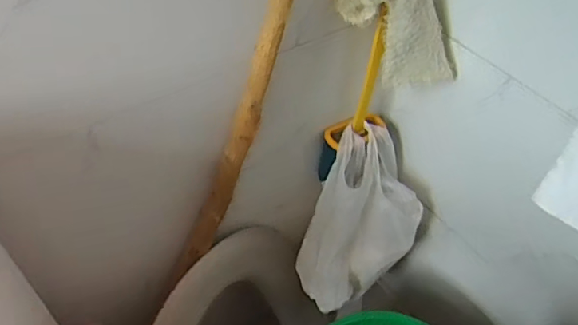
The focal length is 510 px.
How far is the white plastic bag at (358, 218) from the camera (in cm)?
76.4
